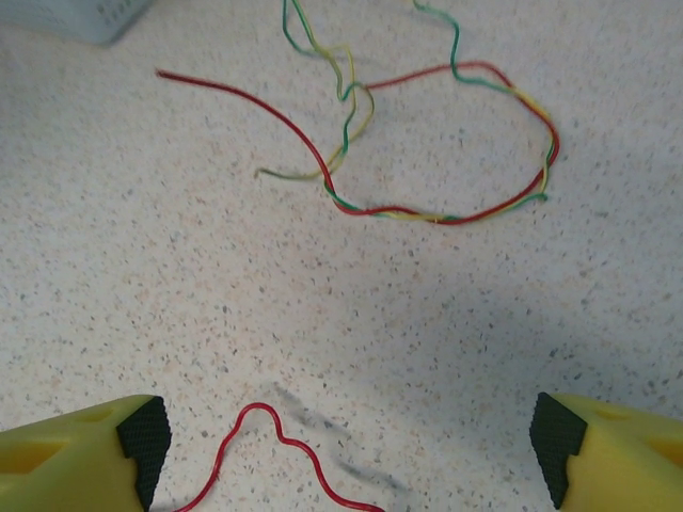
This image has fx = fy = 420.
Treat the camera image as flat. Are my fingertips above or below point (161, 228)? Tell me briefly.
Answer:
In the camera image, the fingertips are below point (161, 228).
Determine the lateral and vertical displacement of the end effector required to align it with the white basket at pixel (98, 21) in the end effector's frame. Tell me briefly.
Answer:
Adjust 23.0cm to the left and 10.1cm up.
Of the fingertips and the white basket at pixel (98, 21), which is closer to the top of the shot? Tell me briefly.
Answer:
The white basket at pixel (98, 21) is closer to the top edge than the fingertips.
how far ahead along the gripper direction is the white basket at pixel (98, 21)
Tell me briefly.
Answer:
Still 37.3cm.
